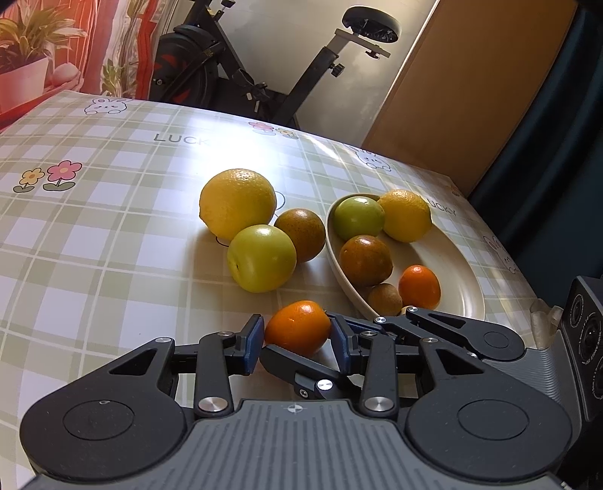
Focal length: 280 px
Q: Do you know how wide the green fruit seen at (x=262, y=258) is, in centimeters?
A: To fit around the green fruit seen at (x=262, y=258), the fingers should spread 4.4 centimeters.
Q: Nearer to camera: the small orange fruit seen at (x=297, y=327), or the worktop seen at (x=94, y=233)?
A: Of the small orange fruit seen at (x=297, y=327) and the worktop seen at (x=94, y=233), nearest the camera position is the small orange fruit.
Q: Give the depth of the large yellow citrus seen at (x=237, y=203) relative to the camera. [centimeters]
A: From the viewpoint of this photo, the large yellow citrus seen at (x=237, y=203) is 18.9 centimeters away.
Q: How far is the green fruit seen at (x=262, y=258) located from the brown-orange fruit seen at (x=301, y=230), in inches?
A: A straight line from the green fruit seen at (x=262, y=258) to the brown-orange fruit seen at (x=301, y=230) would be 1.9 inches long.
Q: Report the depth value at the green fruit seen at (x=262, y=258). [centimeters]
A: Looking through the camera, the green fruit seen at (x=262, y=258) is about 16.9 centimeters away.
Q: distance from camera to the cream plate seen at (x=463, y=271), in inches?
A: Looking through the camera, the cream plate seen at (x=463, y=271) is about 11.2 inches away.
